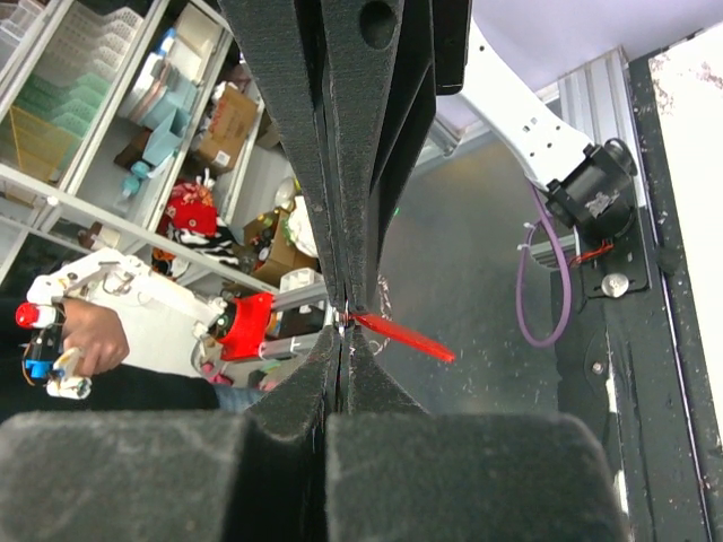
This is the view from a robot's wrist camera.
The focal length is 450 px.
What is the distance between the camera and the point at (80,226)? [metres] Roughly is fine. 1.97 m
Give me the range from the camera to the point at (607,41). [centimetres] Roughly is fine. 65 cm
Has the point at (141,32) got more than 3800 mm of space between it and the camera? no
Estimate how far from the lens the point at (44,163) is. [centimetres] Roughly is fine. 163 cm
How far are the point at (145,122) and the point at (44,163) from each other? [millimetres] 529 mm
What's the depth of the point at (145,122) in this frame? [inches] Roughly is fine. 80 in
